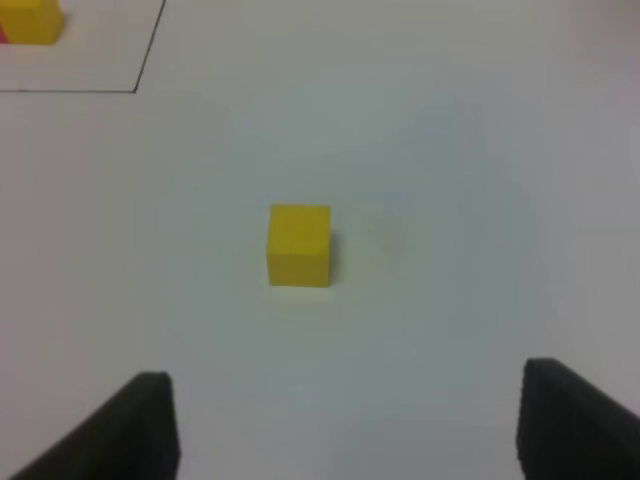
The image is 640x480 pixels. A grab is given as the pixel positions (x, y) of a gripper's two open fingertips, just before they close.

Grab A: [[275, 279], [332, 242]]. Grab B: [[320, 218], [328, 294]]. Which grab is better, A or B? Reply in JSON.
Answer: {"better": "B", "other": "too_narrow"}

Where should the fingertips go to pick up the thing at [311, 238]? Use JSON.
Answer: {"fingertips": [[254, 252], [345, 255]]}

